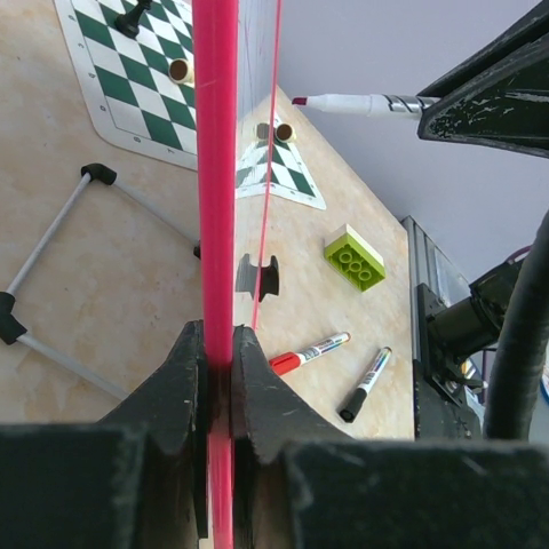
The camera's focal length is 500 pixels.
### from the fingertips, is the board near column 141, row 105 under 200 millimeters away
Nope

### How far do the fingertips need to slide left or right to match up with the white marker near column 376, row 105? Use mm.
Right 72 millimeters

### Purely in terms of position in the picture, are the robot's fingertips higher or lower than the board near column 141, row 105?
Lower

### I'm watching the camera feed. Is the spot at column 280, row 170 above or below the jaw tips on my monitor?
Above

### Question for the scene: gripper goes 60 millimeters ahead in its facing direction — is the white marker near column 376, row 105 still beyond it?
Yep

